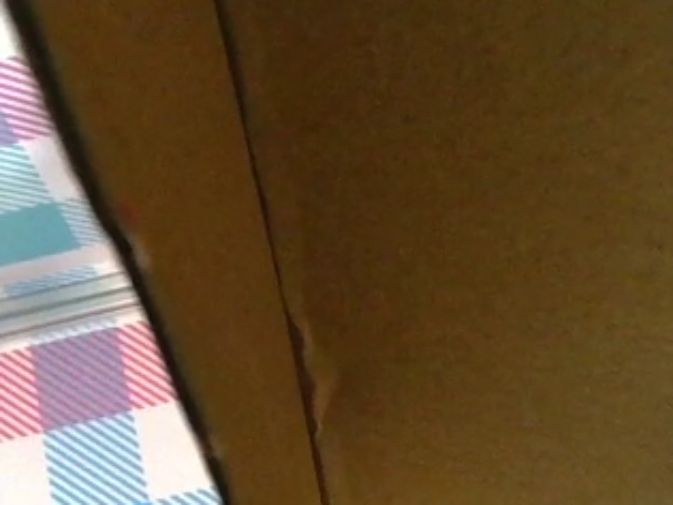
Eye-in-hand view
- is the camera less than 40 inches away from the spot at column 13, row 159
- Yep.
- What's the depth to the spot at column 3, row 503? Use a full sentence.
- The spot at column 3, row 503 is at a depth of 29.0 inches.
- Give me the depth of the spot at column 533, row 396. Use a full sentence.
- The spot at column 533, row 396 is at a depth of 3.7 inches.
- Check if the spot at column 5, row 108 is closer to camera than the spot at column 39, row 437.
- Yep.
- How far is it from the spot at column 13, row 159 over to the spot at column 533, row 396? Use a full sentence.
- The Euclidean distance from the spot at column 13, row 159 to the spot at column 533, row 396 measures 22.5 inches.
- Depth to the spot at column 1, row 150, please. Use a full sentence.
- From the lens, the spot at column 1, row 150 is about 23.1 inches away.
- Guess how far the spot at column 539, row 480 is from the lens. Use a full sentence.
- The range from the camera to the spot at column 539, row 480 is 4.0 inches.
